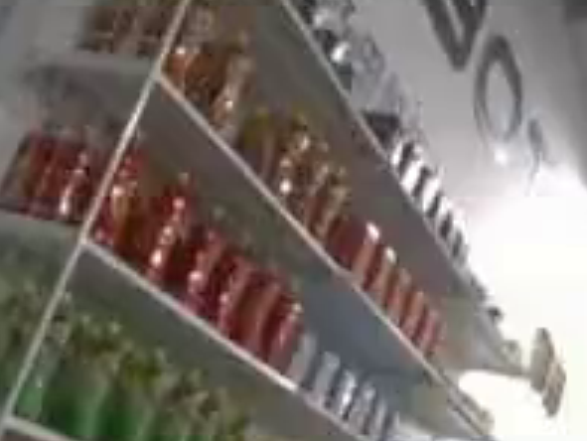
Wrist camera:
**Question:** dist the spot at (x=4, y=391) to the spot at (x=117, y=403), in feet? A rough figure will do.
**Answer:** 1 foot

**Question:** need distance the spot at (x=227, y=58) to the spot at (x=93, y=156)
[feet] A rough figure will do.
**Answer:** 1 foot

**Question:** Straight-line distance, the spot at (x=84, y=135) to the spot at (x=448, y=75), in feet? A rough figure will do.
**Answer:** 7 feet

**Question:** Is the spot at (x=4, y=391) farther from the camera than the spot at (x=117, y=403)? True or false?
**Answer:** false

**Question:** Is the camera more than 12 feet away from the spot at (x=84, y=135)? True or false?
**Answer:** false

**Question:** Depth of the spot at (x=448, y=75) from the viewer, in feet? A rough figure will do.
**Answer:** 12 feet

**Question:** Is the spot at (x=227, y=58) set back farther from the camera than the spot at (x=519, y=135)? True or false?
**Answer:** false

